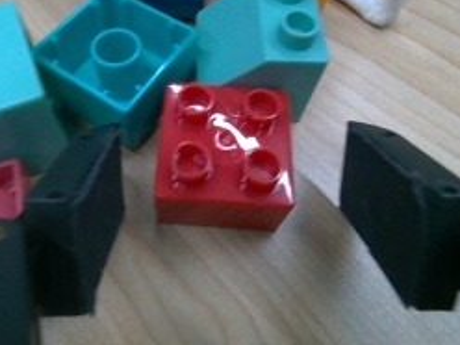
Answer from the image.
Question: A speaker who always confuses left and right asks for 'the left one' of the light teal sloped brick seen at 262,34 and the teal hollow brick seen at 115,71 in this picture. Which do they actually want, the teal hollow brick seen at 115,71 or the light teal sloped brick seen at 262,34? Answer in JSON.
Answer: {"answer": "the light teal sloped brick"}

Question: If this photo were printed mirror-reversed across a two-page spread, which page would the teal hollow brick seen at 115,71 be on, left or right? Answer in JSON.
Answer: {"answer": "right"}

